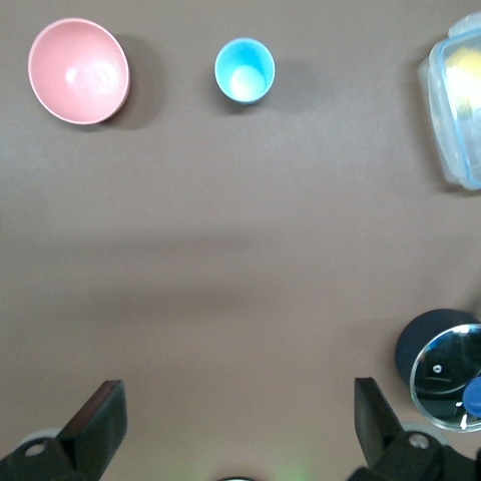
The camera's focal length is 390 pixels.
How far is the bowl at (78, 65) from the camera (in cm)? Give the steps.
Physical size: about 13.2 cm
Opposite edges: (28, 71), (128, 71)
Size in the image = 128 - 28 = 100 px
Distance = focal length * physical size / size in the image = 390 * 13.2 / 100 = 51.5 cm
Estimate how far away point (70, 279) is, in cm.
62.4
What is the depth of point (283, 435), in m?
0.67
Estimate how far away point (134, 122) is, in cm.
58.2
